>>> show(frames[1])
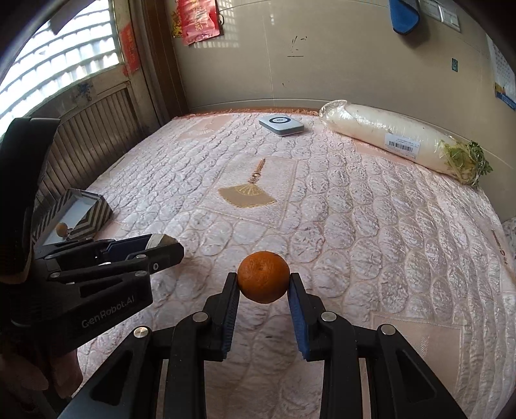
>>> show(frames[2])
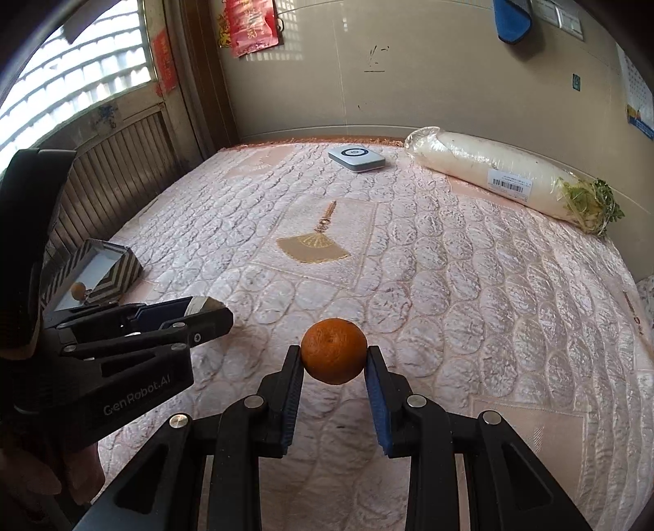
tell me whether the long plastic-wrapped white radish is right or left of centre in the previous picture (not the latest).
right
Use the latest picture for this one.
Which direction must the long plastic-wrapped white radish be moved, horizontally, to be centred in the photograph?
left
